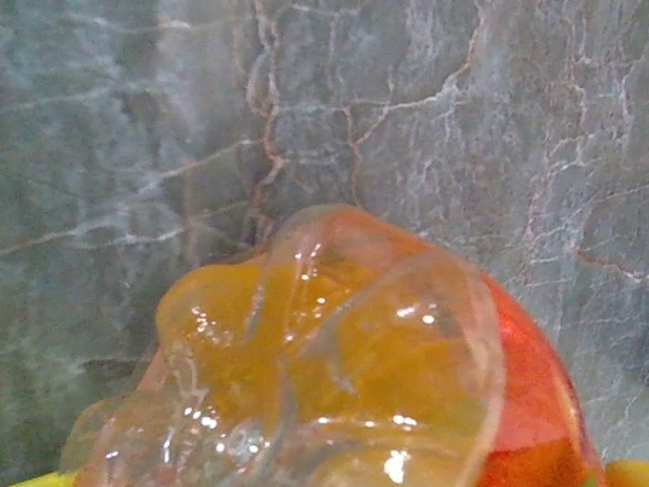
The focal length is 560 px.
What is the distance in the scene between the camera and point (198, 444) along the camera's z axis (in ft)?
0.232

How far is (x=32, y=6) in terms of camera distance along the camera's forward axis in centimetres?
6.8

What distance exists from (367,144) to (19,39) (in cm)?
4.9

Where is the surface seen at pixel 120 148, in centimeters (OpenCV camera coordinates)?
(-2.7, -1.2, 7.7)

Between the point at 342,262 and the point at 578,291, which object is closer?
the point at 342,262

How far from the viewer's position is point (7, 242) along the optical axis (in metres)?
0.076

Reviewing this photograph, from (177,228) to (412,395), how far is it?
0.042 metres

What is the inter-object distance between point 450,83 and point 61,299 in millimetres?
69

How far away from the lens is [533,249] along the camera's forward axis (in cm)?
11.7

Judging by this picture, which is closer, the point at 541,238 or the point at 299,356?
the point at 299,356

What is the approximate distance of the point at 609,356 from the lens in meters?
0.144

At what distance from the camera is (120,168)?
0.256ft

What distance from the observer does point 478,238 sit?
4.30 inches

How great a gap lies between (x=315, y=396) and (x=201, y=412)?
15 mm

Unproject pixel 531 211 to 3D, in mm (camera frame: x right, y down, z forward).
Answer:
(43, -7, 113)

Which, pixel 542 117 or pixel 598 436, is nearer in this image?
pixel 542 117

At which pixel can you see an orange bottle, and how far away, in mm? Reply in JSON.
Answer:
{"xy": [347, 410], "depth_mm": 68}

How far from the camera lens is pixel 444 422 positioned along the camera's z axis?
6.7 centimetres
